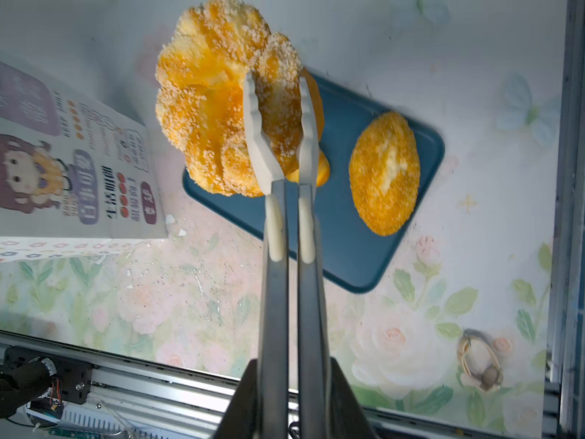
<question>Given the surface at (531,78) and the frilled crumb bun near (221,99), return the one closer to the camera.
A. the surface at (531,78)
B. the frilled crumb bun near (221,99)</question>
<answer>B.</answer>
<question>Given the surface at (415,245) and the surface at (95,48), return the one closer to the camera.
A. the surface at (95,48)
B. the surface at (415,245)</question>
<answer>B.</answer>
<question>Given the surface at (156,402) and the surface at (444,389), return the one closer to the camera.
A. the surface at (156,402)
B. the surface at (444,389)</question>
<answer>B.</answer>
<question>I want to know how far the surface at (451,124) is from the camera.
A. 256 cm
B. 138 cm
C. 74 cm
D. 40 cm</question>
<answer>D.</answer>
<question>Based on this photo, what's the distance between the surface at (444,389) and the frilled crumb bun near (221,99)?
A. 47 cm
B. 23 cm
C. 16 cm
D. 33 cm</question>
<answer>A.</answer>
